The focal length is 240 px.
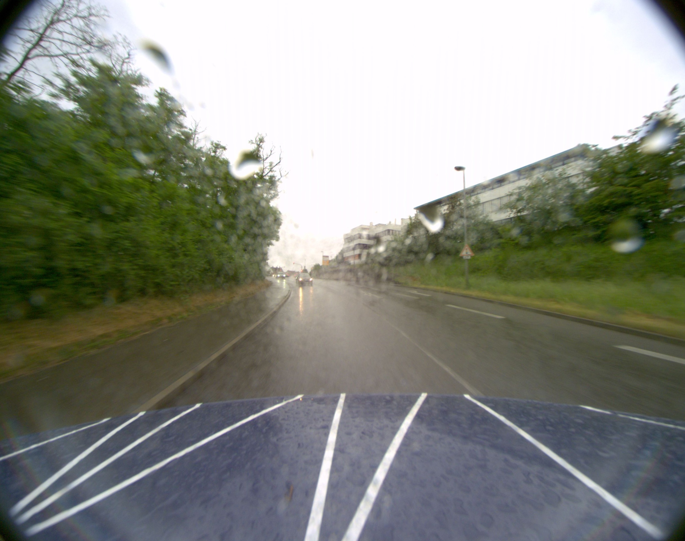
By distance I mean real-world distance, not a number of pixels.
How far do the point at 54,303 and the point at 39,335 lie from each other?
594 millimetres

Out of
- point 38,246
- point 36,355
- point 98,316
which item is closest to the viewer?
point 36,355

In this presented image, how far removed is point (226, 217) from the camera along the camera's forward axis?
50.1ft

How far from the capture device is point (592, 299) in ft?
25.1

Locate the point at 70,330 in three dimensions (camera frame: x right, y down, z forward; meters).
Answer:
(-5.37, 1.13, 4.73)

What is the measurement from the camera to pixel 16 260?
394cm

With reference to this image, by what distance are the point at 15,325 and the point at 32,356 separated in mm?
857

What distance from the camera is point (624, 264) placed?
36.4 feet

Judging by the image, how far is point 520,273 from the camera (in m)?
13.5

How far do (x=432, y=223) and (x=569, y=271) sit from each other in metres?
13.4

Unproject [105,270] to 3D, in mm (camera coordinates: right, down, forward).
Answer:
(-5505, -73, 5546)

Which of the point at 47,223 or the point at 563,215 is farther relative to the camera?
the point at 563,215

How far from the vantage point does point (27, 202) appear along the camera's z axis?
431 centimetres

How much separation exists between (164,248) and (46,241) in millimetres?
3722

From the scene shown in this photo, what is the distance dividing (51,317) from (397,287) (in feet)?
68.1

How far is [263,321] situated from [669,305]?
10900 mm

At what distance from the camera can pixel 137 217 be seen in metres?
7.22

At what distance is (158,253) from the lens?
22.9 feet

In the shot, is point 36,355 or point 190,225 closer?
point 36,355

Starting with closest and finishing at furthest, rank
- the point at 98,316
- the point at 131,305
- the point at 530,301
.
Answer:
the point at 98,316
the point at 131,305
the point at 530,301

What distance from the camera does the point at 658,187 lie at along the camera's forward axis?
1216cm

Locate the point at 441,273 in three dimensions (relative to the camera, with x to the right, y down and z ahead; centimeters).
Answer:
(853, 6, 2110)

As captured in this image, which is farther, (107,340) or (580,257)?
(580,257)
